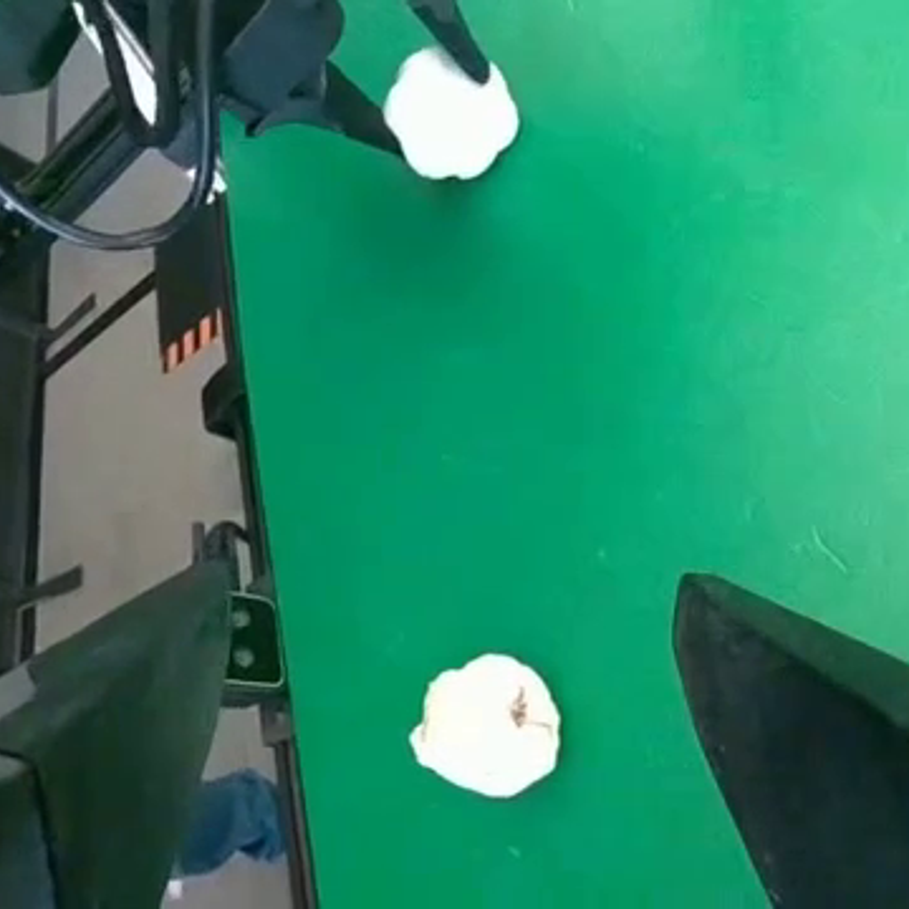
Q1. So how far away from us is the white bulb at [450, 114] in this picture, in centimeters?
A1. 36.0 centimeters.

Q2. Can you estimate how wide the white bulb at [450, 114] actually is, in centimeters?
A2. 5.3 centimeters.

